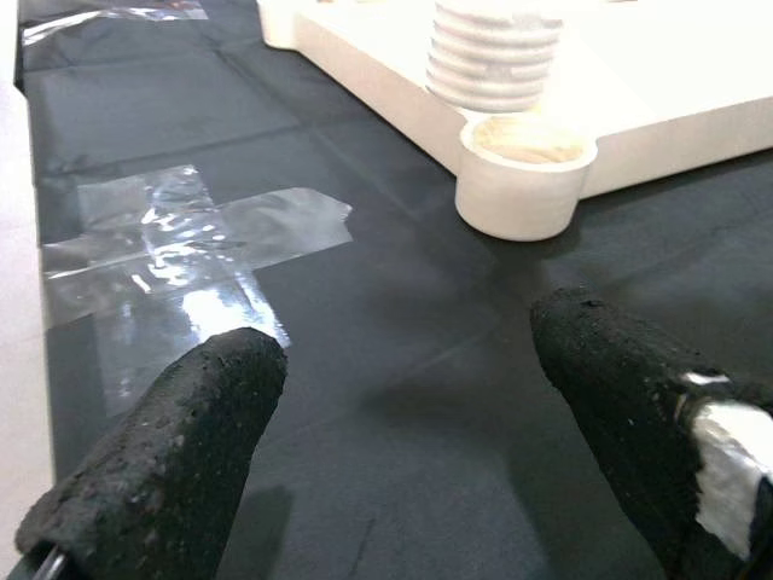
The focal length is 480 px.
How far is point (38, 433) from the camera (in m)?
0.149
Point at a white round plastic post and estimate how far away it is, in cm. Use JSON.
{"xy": [524, 166], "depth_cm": 19.7}
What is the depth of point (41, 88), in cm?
34.0
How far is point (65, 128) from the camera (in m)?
0.298
